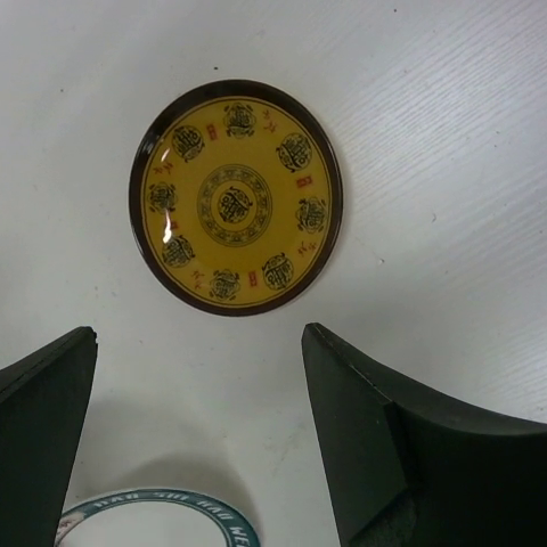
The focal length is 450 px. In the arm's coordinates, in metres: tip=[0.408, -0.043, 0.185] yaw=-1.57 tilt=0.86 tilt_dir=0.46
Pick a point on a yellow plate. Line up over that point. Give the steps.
Yellow plate: at (236, 194)
Going straight down, the gripper lands at: (313, 280)
Gap right in the picture ≈ -0.053 m
Gap up in the picture ≈ 0.054 m
Picture right, in the arm's axes = (cos(yaw), sin(yaw)) = (cos(-1.57), sin(-1.57)) = (0.001, -1.000)
Picture up, in the arm's axes = (-sin(yaw), cos(yaw)) = (1.000, 0.001)
Move = gap right × picture right + gap up × picture up = -0.053 × (0.001, -1.000) + 0.054 × (1.000, 0.001) = (0.054, 0.053) m
Goal = tip + move = (0.408, -0.043) + (0.054, 0.053) = (0.462, 0.010) m
Distance to move = √(0.054² + 0.053²) = 0.076 m
Lined up already (within 0.02 m)? 0.076 ≥ 0.02, so no
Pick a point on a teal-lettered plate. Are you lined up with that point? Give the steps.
Teal-lettered plate: at (168, 517)
Going straight down, the gripper lands at: (313, 280)
Gap right in the picture ≈ -0.124 m
Gap up in the picture ≈ -0.211 m
Picture right, in the arm's axes = (cos(yaw), sin(yaw)) = (cos(-1.57), sin(-1.57)) = (0.001, -1.000)
Picture up, in the arm's axes = (-sin(yaw), cos(yaw)) = (1.000, 0.001)
Move = gap right × picture right + gap up × picture up = -0.124 × (0.001, -1.000) + (-0.211) × (1.000, 0.001) = (-0.211, 0.124) m
Goal = tip + move = (0.408, -0.043) + (-0.211, 0.124) = (0.197, 0.081) m
Distance to move = √((-0.211)² + 0.124²) = 0.245 m
Lined up (within 0.02 m)? 0.245 ≥ 0.02, so no
